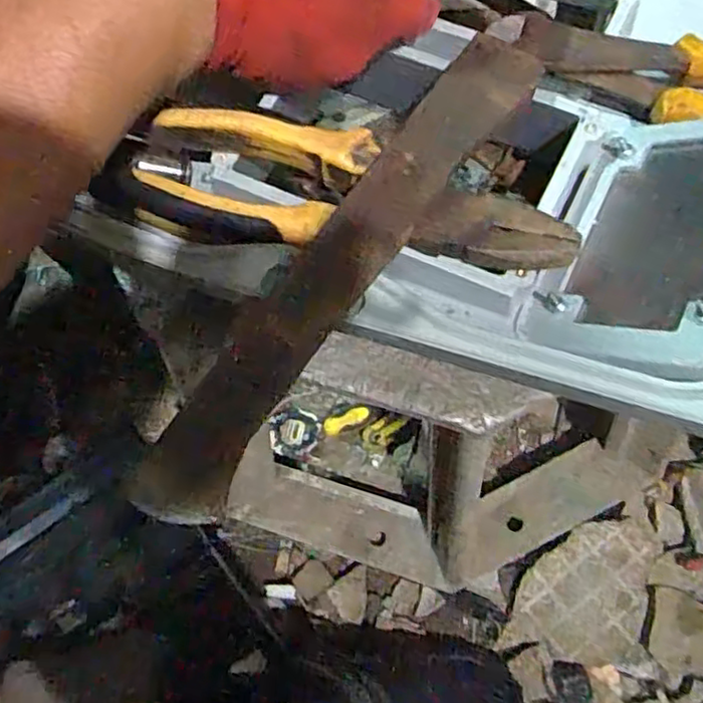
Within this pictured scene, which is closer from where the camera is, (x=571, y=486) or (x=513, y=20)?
(x=513, y=20)

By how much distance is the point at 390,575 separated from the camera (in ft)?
1.971

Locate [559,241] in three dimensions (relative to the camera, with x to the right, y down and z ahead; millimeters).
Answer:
(76, -40, 252)

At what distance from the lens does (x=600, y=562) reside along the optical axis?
0.586 metres

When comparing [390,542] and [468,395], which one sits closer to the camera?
[468,395]

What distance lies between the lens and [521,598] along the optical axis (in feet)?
1.899

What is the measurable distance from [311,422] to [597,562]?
0.285m

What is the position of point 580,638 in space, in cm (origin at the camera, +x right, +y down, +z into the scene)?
(19.1, 23.8, 57.0)

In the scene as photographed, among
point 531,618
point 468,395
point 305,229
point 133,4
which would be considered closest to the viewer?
point 133,4

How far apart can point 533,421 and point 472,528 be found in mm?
134

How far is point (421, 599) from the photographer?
59.6 cm

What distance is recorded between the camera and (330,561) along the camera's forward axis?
608 millimetres

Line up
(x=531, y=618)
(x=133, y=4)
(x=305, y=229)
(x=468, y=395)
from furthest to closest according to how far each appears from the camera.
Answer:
(x=531, y=618) → (x=468, y=395) → (x=305, y=229) → (x=133, y=4)

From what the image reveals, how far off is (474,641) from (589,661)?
0.094 meters

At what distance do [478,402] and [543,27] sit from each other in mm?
171

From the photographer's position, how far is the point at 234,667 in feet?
1.779

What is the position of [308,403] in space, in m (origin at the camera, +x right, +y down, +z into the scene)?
(-0.042, 0.051, 0.681)

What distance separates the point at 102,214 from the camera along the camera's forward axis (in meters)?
0.262

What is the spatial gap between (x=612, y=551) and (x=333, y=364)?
0.401 m

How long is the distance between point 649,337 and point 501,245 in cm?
6.1

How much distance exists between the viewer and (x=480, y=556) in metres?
0.593

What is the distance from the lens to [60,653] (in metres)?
0.528

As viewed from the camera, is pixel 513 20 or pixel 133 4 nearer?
pixel 133 4
